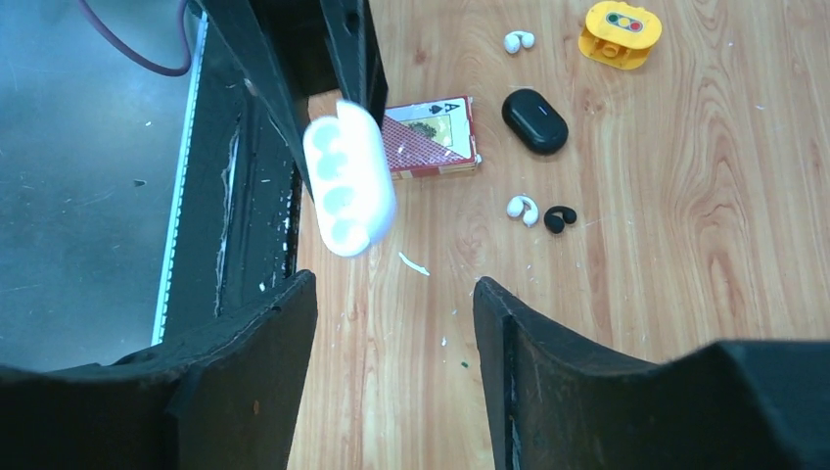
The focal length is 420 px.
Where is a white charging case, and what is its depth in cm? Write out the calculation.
Pixel: (349, 176)
Opposite edges: (335, 116), (365, 249)
Apparent size = √((365 − 335)² + (249 − 116)²) = 136 px
Physical size ≈ 6.3 cm
Depth = focal length × physical size / apparent size = 420 × 6.3 / 136 = 19.5 cm
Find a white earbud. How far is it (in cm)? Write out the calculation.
Pixel: (520, 201)
Opposite edges: (510, 201), (537, 217)
Apparent size = √((537 − 510)² + (217 − 201)²) = 31 px
Physical size ≈ 2.7 cm
Depth = focal length × physical size / apparent size = 420 × 2.7 / 31 = 36.6 cm
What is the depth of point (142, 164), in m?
0.442
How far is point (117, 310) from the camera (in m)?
0.409
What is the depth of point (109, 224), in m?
0.433
